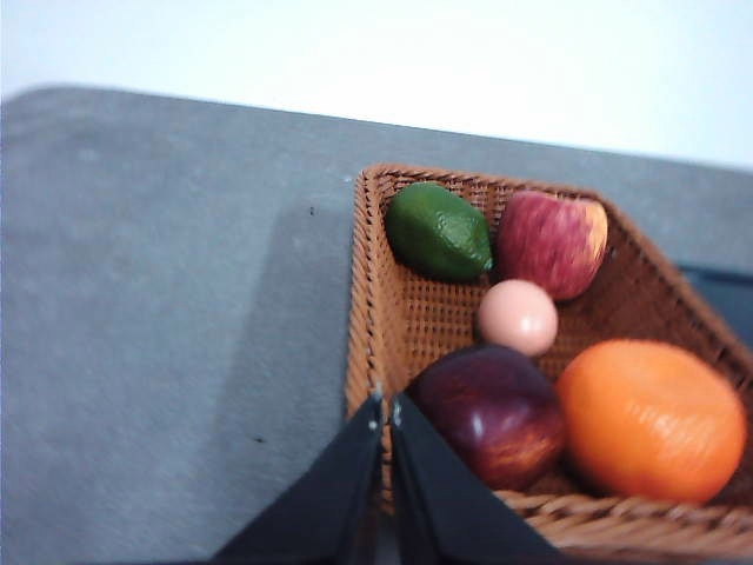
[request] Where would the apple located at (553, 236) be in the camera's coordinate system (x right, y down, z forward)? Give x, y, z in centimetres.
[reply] (10.1, -2.9, 33.5)
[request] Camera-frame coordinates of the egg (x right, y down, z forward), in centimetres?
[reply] (6.8, 1.6, 29.2)
